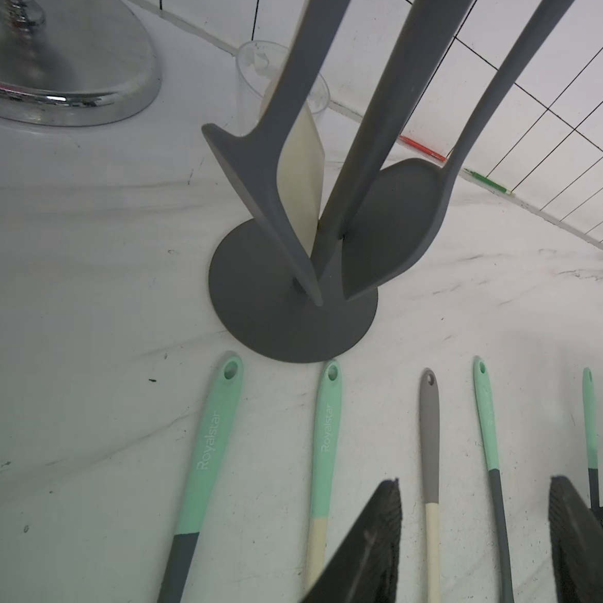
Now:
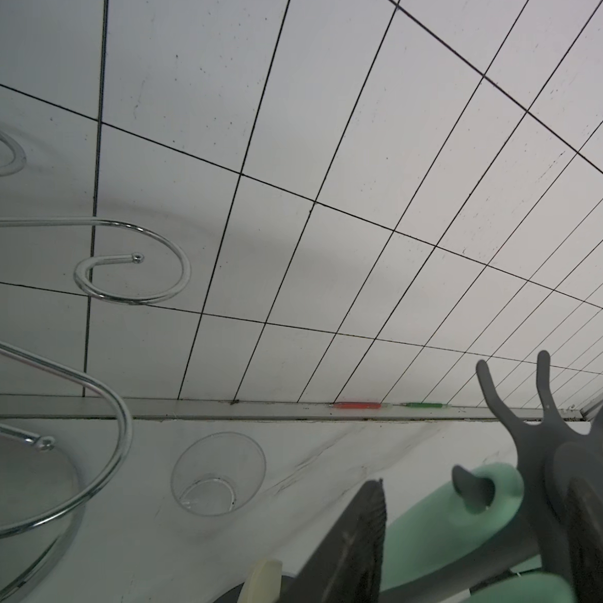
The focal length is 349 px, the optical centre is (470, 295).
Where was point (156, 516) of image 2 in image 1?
[222, 124]
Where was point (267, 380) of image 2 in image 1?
[335, 71]
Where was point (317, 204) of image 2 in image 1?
out of view
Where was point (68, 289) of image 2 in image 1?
out of view
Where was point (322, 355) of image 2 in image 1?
hidden
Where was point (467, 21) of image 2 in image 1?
out of view
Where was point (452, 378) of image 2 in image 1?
[525, 152]
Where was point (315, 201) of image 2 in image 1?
out of view
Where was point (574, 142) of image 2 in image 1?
out of view
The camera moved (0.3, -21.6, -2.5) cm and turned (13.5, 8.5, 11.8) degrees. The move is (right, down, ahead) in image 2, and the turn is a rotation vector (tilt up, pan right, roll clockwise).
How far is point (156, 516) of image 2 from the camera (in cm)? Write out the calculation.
In image 1: (222, 124)
Lens distortion: small, but non-square pixels can throw off triangulation
Depth: about 33.0 cm
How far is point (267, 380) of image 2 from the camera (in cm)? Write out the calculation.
In image 1: (335, 71)
Lens distortion: small, but non-square pixels can throw off triangulation
Depth: about 46.3 cm
